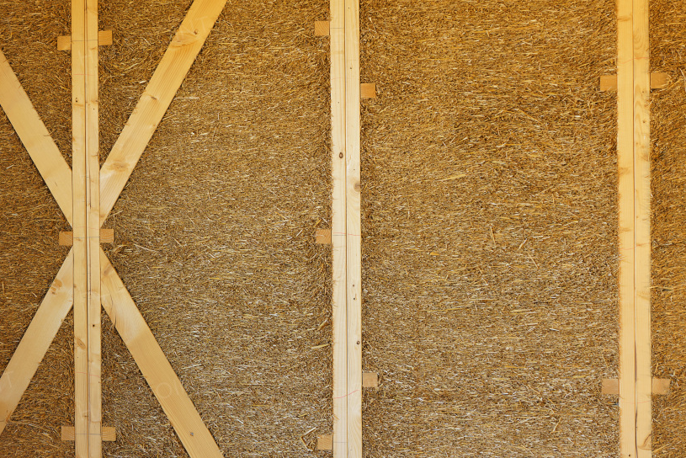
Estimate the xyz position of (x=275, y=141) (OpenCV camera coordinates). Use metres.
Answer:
(-0.26, -0.34, 2.05)

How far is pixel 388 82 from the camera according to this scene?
2065 mm

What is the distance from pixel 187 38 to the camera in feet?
6.66

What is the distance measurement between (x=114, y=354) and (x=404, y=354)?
3.72ft

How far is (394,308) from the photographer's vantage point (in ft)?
6.73

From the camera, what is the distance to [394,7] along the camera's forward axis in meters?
2.06

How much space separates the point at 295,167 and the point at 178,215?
49 cm

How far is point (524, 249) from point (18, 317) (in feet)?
6.55

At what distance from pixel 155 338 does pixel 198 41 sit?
1173 millimetres

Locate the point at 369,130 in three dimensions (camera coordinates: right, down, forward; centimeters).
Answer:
(9, -37, 206)

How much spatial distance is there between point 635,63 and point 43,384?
255 cm

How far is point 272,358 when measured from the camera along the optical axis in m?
2.02

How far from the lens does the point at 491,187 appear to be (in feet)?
6.80

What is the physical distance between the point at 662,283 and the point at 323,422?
132cm

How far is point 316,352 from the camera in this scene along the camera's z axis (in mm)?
2028

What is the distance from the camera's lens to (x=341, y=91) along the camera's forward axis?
2.04 metres

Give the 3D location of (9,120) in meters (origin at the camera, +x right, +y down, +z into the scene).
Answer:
(-1.36, -0.45, 2.02)

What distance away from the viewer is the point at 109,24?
2032mm
